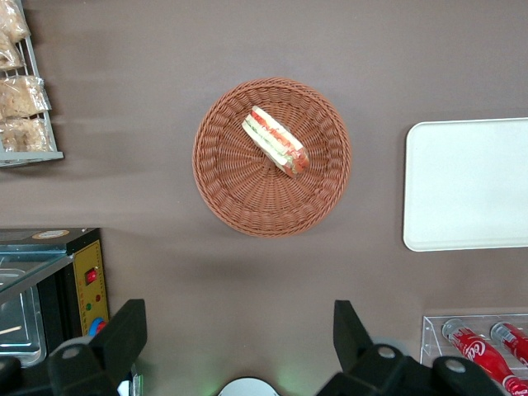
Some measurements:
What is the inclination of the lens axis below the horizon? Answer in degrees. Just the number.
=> 80
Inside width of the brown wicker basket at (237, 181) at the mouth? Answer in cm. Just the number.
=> 28
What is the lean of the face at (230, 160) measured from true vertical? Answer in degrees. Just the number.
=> 89
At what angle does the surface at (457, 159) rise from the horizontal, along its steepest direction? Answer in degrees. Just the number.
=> 0
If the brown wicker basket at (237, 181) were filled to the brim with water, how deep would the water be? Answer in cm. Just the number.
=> 5
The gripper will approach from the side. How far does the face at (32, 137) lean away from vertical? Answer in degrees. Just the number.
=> 86
